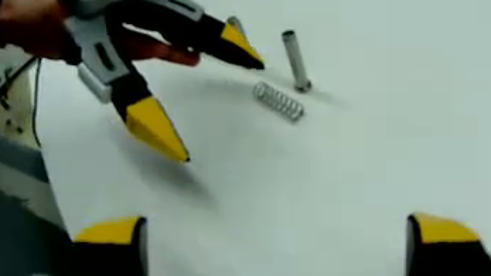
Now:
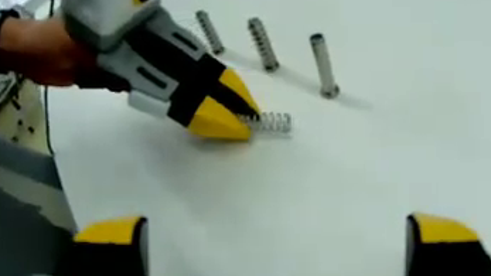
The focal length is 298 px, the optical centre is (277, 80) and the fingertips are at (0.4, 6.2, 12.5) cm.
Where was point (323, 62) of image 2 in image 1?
[295, 58]
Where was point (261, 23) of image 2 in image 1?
[238, 21]
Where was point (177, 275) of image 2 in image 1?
[166, 268]
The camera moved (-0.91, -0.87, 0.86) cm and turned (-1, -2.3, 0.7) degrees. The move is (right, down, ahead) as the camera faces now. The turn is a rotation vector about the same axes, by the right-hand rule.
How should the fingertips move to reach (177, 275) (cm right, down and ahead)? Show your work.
In image 1: (166, 268)
Lens distortion: too large to triangulate
Depth by eye ≈ 16.2 cm
Right of the camera ≈ -6.8 cm
Down from the camera ≈ 13.2 cm
Offset = (right, down, depth) - fingertips = (-6.8, 13.2, 16.2) - (0.4, 6.2, 12.5) = (-7.2, 7.0, 3.7) cm
Between the fingers? no
